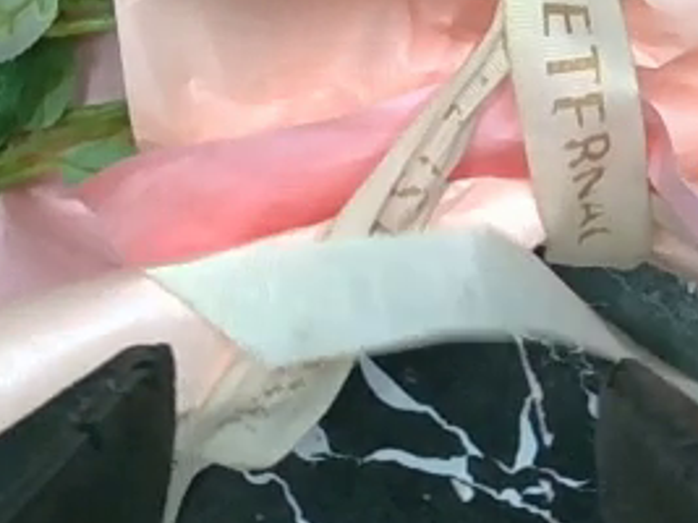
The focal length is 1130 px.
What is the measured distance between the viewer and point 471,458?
0.322 meters

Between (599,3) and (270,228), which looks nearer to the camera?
(599,3)

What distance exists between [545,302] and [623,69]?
5.0 centimetres

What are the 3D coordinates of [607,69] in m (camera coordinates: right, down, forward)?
(0.051, -0.038, 0.221)

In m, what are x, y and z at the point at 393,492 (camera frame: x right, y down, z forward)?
(0.013, 0.066, 0.327)

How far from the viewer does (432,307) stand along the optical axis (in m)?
0.229

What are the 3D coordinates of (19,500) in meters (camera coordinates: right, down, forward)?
(-0.027, 0.020, 0.096)

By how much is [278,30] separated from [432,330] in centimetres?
7.2

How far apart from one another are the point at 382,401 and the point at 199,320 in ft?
0.321

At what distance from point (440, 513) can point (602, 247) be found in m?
0.114

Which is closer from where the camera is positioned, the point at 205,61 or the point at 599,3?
the point at 599,3

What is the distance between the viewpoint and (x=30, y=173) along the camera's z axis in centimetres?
30.6

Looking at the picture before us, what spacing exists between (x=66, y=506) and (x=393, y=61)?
151 millimetres

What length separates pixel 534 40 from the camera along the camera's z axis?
8.73 inches

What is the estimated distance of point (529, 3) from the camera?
22.2cm

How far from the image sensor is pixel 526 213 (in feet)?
0.781

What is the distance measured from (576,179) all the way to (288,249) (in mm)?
61

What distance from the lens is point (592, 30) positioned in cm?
22.2

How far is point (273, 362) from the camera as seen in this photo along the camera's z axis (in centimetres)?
23.1

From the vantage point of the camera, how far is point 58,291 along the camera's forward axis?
0.816 ft
